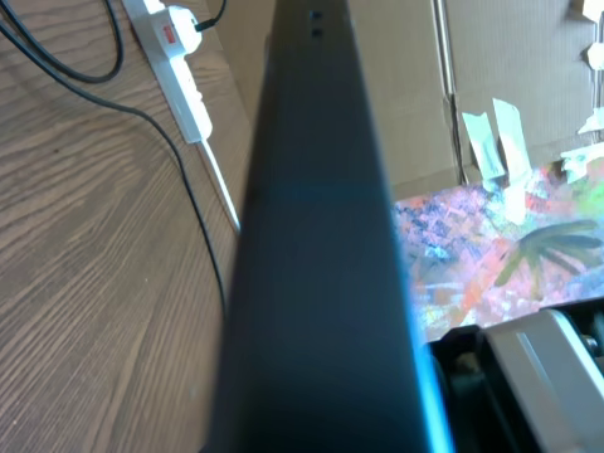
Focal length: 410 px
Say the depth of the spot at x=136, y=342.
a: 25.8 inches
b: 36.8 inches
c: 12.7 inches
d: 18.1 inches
c: 12.7 inches
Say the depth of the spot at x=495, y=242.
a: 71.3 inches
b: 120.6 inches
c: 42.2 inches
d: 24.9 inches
c: 42.2 inches
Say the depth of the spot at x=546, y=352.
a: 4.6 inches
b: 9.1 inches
a: 4.6 inches
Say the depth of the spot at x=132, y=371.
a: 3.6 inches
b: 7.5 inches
a: 3.6 inches
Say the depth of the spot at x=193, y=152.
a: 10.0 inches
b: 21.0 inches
b: 21.0 inches
